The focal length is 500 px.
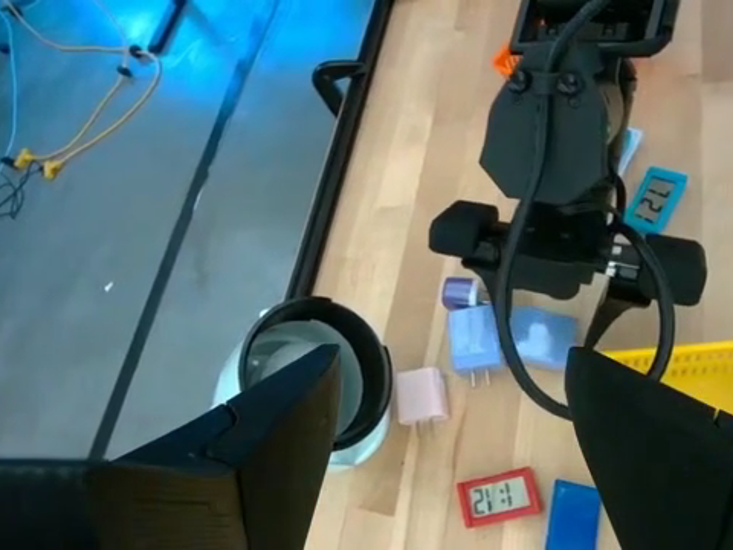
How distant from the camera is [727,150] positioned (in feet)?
1.408

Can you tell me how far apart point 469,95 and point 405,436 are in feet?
1.300

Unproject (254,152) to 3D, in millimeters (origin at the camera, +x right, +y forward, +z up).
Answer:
(-449, 2044, 497)

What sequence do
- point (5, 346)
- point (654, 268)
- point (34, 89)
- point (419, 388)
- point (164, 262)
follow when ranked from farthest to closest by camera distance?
1. point (34, 89)
2. point (5, 346)
3. point (164, 262)
4. point (419, 388)
5. point (654, 268)

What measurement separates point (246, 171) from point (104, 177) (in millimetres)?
817

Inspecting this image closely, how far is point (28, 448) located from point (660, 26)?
88.57 inches

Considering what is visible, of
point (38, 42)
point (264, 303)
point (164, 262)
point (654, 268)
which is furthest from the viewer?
point (38, 42)

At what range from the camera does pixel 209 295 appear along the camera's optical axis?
1808mm

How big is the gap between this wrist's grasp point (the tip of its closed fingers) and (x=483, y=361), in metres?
0.330

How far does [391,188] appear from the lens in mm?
575

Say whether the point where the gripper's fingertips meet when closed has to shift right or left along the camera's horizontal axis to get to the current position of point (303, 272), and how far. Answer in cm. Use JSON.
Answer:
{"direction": "left", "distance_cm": 8.9}

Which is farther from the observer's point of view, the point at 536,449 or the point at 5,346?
the point at 5,346

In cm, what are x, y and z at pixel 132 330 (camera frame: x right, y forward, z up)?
(-86.3, 189.4, -20.7)

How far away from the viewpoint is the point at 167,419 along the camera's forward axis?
1.658m

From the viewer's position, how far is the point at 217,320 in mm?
1746

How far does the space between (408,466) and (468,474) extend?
0.054 metres

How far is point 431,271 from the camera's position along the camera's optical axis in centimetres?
50.8

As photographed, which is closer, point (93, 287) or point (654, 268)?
point (654, 268)

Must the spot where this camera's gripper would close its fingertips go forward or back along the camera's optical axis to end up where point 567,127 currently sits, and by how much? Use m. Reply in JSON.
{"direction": "forward", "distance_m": 0.126}

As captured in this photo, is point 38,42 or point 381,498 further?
point 38,42

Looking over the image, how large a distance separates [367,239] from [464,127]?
172 mm

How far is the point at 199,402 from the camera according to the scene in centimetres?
163.5

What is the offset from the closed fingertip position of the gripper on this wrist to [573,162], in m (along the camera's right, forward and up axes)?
(0.084, 0.129, 0.076)

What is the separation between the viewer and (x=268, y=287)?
5.616 feet

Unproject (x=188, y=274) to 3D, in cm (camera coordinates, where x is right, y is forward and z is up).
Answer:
(-65.9, 189.9, 0.2)

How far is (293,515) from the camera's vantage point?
0.257 ft

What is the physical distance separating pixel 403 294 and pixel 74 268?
6.916ft
